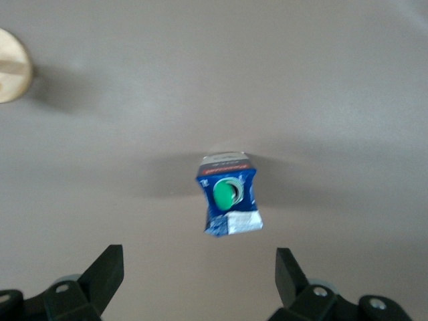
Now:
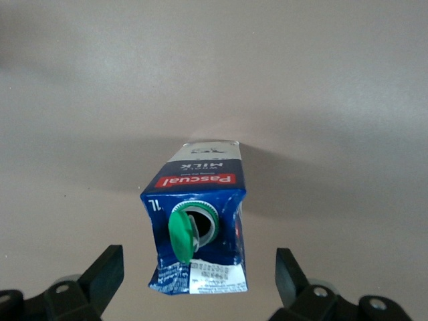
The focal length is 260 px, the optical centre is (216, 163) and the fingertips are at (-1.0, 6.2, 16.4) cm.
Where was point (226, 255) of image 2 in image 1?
[249, 206]
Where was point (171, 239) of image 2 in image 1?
[216, 201]
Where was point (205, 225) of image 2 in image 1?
[235, 191]
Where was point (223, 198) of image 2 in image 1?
[244, 175]
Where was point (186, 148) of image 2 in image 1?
[208, 158]
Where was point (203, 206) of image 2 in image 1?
[233, 180]
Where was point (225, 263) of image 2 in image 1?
[248, 212]
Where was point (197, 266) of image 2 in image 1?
[232, 217]
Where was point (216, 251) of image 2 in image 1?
[242, 206]
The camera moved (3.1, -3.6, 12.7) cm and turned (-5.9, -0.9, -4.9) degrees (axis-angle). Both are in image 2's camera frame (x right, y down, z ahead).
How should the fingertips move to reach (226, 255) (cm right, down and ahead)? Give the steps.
Match in image 1: (249, 206)
Lens distortion: small
Without the rotation = (249, 206) rotated by (5.9, 0.9, 4.9) degrees = (250, 182)
Shift in y = 182 − 255 = -73 px
Pixels from centre = 182 − 163 = 19 px
Depth = (focal length × move down − pixels from centre × move ahead) ÷ shift = (260 × (-3.6) − 19 × 12.7) ÷ (-73) = (-936 − 241.3) ÷ (-73) = -1177.3 ÷ (-73) = 16.1 cm
Right of the camera = (x − centre x) × depth ÷ focal length = (226 − 216) × 16.1 ÷ 260 = 0.6 cm
Down from the camera = (y − centre y) × depth ÷ focal length = (255 − 163) × 16.1 ÷ 260 = 5.7 cm
Offset = (right, down, depth) − fingertips = (0.6, 5.7, 16.1) − (-1.0, 6.2, 16.4) = (1.6, -0.5, -0.3) cm
If I closed now, would that point be between the fingertips? yes
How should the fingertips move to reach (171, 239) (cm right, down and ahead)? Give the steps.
Match in image 1: (216, 201)
Lens distortion: small
Without the rotation = (216, 201) rotated by (5.9, 0.9, 4.9) degrees = (218, 174)
Shift in y = 174 − 239 = -65 px
Pixels from centre = 174 − 163 = 11 px
Depth = (focal length × move down − pixels from centre × move ahead) ÷ shift = (260 × (-3.6) − 11 × 12.7) ÷ (-65) = (-936 − 139.7) ÷ (-65) = -1075.7 ÷ (-65) = 16.5 cm
Right of the camera = (x − centre x) × depth ÷ focal length = (171 − 216) × 16.5 ÷ 260 = -2.9 cm
Down from the camera = (y − centre y) × depth ÷ focal length = (239 − 163) × 16.5 ÷ 260 = 4.8 cm
Offset = (right, down, depth) − fingertips = (-2.9, 4.8, 16.5) − (-1.0, 6.2, 16.4) = (-1.9, -1.4, 0.1) cm
If I closed now, would that point be between the fingertips? maybe
